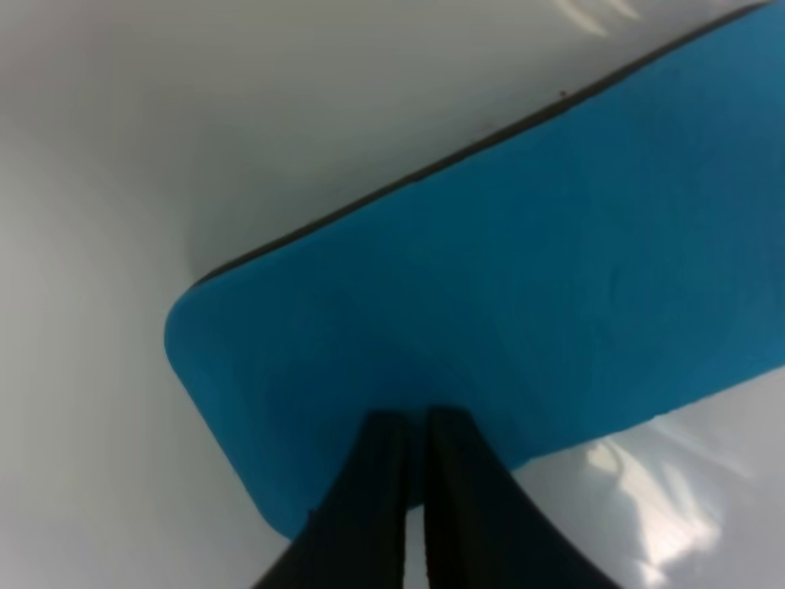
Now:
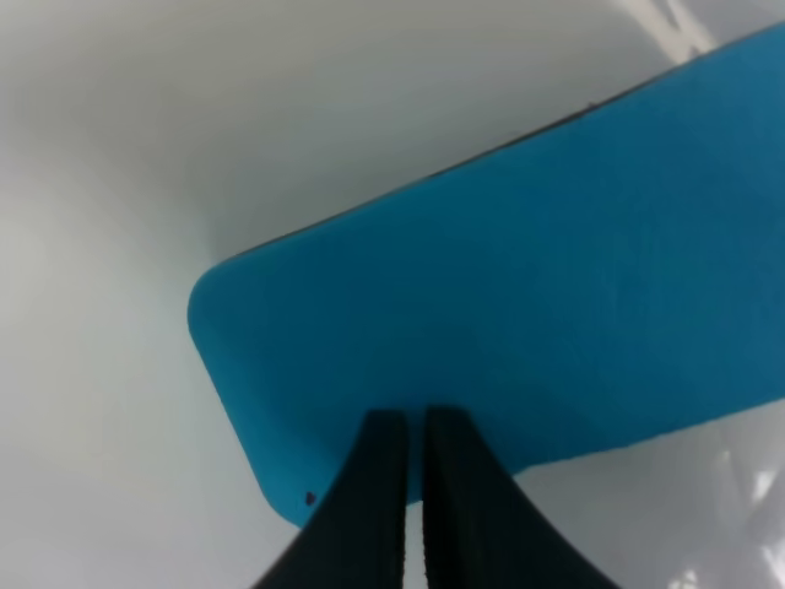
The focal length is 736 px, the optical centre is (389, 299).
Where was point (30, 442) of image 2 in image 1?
out of view
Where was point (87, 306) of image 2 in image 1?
out of view
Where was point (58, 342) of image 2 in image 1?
out of view
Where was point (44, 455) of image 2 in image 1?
out of view
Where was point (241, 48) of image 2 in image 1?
out of view
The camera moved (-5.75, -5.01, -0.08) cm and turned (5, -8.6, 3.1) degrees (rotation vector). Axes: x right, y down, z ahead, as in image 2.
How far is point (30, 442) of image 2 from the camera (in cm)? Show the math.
Same point in image 1: out of view, so can't triangulate
Estimated depth ≈ 17.9 cm
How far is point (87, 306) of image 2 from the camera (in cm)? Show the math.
Same point in image 1: out of view, so can't triangulate
Estimated depth ≈ 17.0 cm
